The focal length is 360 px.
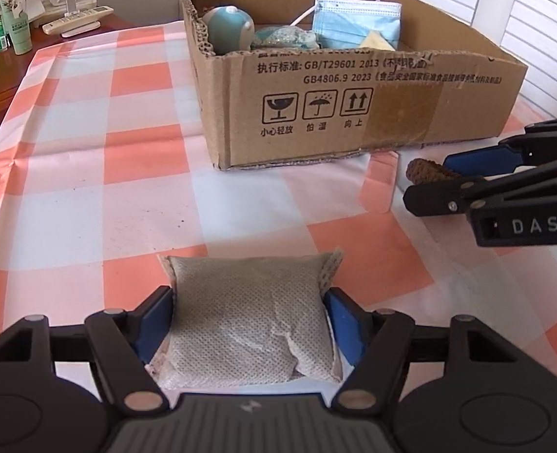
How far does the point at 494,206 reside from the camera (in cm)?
12.8

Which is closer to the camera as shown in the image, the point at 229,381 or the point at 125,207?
the point at 229,381

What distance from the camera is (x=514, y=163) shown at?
0.189 m

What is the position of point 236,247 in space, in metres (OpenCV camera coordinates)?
(-0.022, 0.011, 0.188)

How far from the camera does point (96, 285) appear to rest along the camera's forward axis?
6.42 inches

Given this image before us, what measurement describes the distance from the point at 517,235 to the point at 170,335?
14.3 centimetres

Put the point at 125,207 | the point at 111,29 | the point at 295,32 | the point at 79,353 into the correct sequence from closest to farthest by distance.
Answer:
1. the point at 79,353
2. the point at 125,207
3. the point at 295,32
4. the point at 111,29

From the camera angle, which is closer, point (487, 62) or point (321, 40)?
point (487, 62)

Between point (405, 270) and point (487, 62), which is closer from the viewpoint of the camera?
point (405, 270)

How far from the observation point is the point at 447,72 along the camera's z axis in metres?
0.207

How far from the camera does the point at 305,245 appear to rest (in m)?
0.194

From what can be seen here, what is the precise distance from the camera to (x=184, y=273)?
14.9 cm

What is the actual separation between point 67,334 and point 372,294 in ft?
0.460

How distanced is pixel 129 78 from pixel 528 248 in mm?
354

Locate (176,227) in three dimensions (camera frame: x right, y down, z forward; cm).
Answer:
(-5.5, 0.1, 19.3)

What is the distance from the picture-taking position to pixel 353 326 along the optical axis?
0.110 meters

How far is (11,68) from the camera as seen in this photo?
0.420m

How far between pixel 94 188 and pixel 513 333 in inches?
10.19

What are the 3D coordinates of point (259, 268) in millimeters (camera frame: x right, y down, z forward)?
(-8, 18, 153)

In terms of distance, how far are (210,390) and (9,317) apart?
0.107 metres

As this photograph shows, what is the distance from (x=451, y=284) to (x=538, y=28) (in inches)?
16.64

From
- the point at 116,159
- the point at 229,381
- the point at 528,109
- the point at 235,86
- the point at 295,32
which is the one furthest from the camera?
the point at 528,109

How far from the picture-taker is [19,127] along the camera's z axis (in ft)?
0.753
